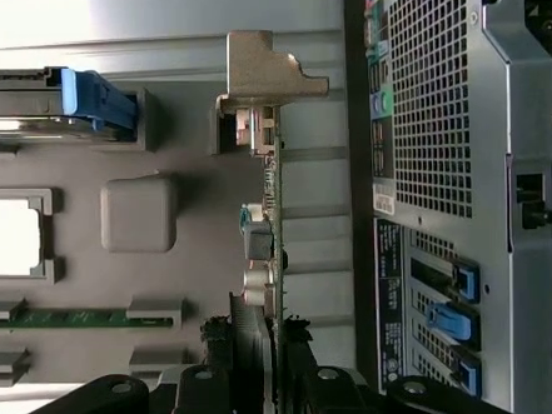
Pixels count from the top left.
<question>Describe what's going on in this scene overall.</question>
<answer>A black gripper holds a circuit card on edge, with its metal bracket at the far end. To the left is a grey tray with computer parts in holders, and to the right is a metal computer case with vent holes and blue latches.</answer>
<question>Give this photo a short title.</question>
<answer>Gripper holding a computer card</answer>
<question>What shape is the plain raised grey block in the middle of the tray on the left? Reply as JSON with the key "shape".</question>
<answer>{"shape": "rounded square"}</answer>
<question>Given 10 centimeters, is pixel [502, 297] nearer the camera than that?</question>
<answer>no</answer>
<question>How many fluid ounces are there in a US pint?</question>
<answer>There are 16 US fluid ounces in a US pint.</answer>
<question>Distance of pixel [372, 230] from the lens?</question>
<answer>34 centimeters</answer>
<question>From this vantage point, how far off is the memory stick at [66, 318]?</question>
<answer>31 centimeters</answer>
